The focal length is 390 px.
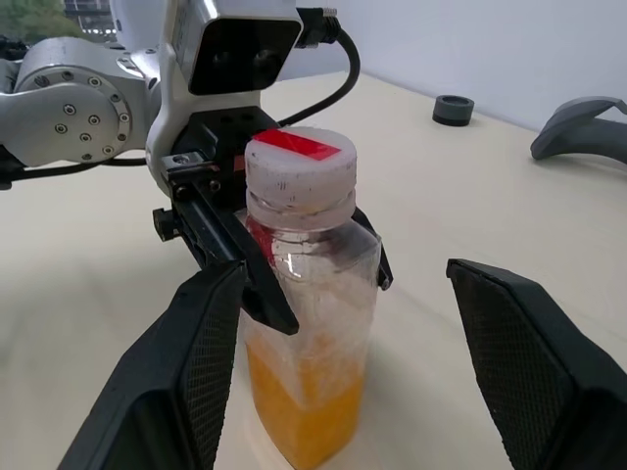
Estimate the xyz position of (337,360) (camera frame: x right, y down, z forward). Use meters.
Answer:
(0.013, 0.053, 0.160)

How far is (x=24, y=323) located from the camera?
0.27 metres

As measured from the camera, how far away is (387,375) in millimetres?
247

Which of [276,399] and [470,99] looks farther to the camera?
[470,99]

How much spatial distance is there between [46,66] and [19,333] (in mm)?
183

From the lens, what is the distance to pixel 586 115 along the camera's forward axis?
0.48 meters

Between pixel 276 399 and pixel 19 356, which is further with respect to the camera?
pixel 19 356

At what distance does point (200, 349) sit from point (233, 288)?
0.03m

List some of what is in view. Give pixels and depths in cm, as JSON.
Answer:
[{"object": "bottle", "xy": [305, 294], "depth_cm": 13.2}]

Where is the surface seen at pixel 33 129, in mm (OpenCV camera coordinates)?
(-149, -57, 209)

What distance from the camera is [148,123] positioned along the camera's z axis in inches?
9.12

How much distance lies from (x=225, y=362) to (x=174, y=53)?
0.431 ft

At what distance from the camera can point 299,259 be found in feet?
0.43

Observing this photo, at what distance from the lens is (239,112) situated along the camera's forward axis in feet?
0.61

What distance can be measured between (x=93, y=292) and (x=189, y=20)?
0.24 metres

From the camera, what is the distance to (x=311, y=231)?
12.8cm

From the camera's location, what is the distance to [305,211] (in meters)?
0.12

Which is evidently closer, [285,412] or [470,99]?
[285,412]
